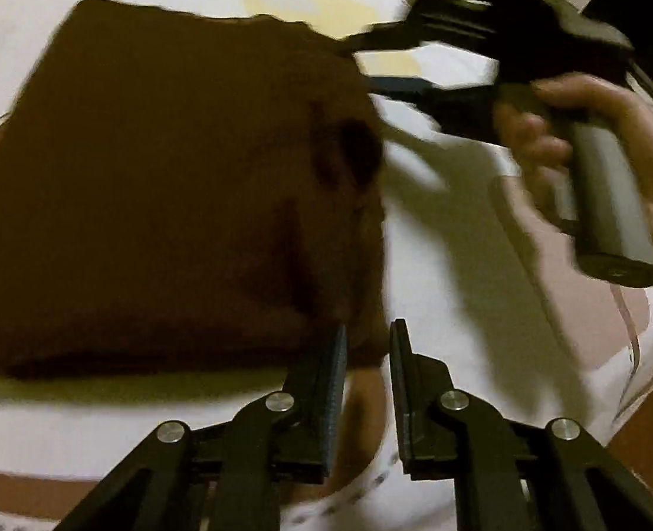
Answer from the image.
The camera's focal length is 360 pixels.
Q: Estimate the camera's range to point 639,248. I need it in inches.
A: That's 4.1 inches.
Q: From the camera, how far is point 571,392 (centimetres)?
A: Depth: 18.9 centimetres.
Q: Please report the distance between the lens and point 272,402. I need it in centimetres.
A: It's roughly 8.2 centimetres from the lens.
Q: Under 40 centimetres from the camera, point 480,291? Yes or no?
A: Yes
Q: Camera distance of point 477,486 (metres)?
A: The depth is 0.052 metres.
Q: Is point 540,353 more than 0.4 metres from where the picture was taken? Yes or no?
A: No
